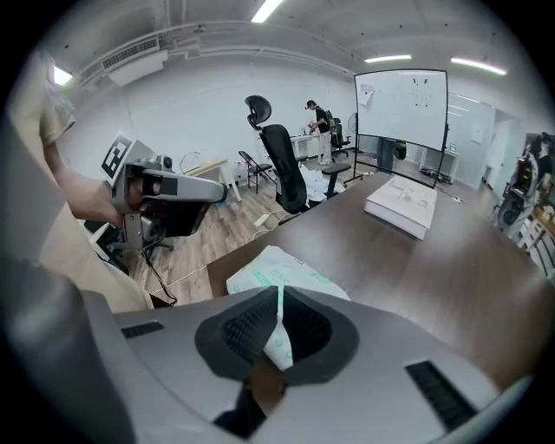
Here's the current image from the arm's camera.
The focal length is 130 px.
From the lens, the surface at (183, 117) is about 68.3 in away.
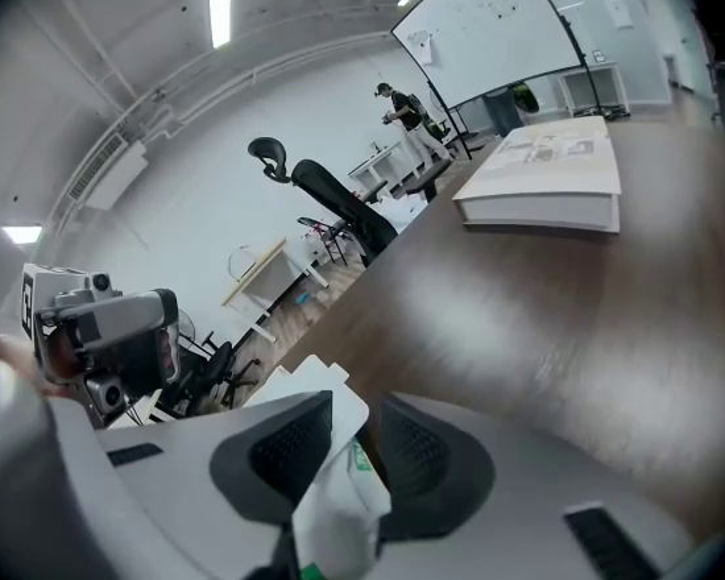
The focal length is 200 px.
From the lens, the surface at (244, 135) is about 86.4 in away.
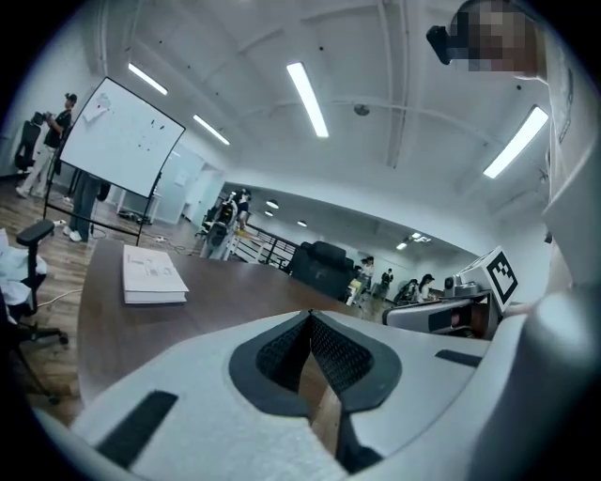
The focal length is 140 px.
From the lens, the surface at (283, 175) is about 142.2 in away.
